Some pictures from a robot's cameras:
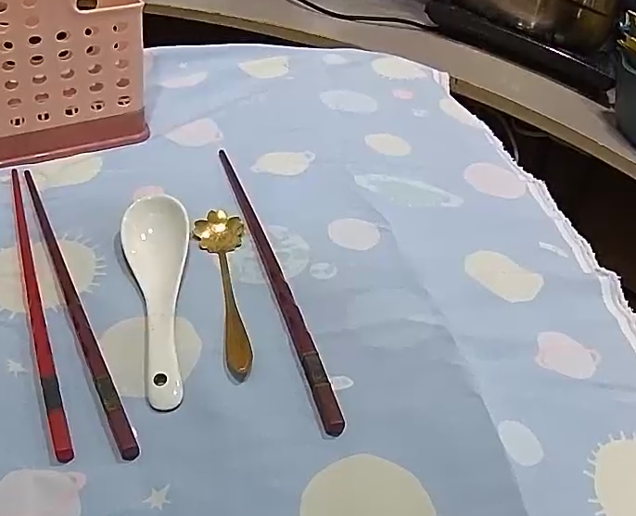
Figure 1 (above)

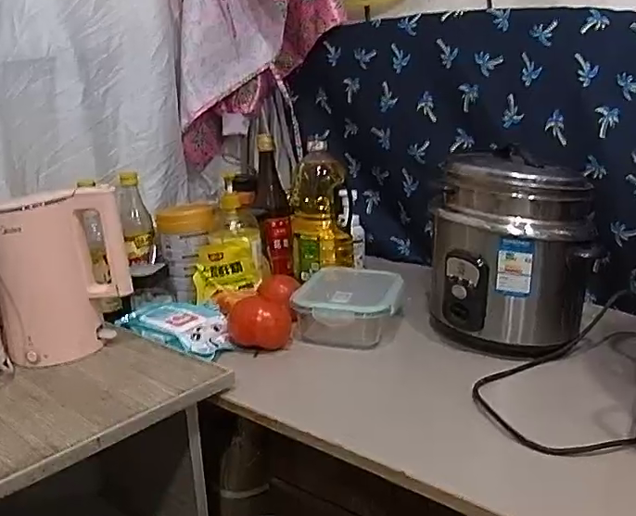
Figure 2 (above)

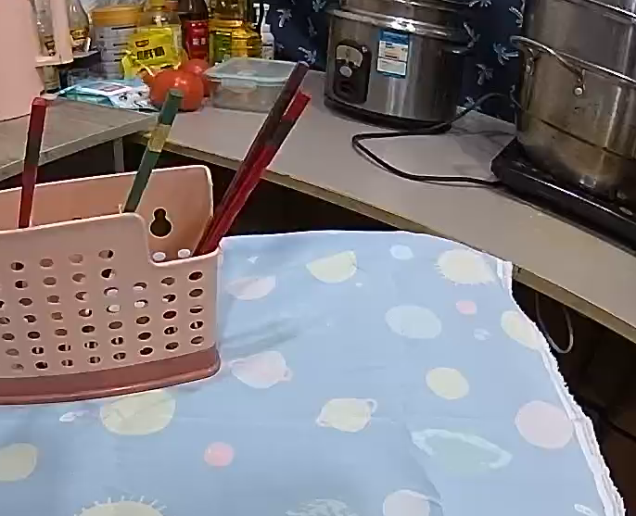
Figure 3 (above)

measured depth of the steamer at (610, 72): 25.4 inches.
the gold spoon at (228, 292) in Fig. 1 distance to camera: 11.3 inches.
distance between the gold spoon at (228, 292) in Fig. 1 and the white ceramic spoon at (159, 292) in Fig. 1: 1.4 inches.
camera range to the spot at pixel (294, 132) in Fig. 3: 35.7 inches.
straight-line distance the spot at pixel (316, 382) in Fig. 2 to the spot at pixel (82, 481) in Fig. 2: 21.1 inches.
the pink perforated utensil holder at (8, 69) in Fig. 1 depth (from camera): 13.0 inches.
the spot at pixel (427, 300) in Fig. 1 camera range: 11.7 inches.
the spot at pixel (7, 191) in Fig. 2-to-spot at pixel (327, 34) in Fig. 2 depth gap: 13.7 inches.
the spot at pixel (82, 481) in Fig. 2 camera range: 36.7 inches.
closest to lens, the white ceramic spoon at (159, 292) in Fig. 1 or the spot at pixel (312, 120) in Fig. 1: The white ceramic spoon at (159, 292) in Fig. 1.
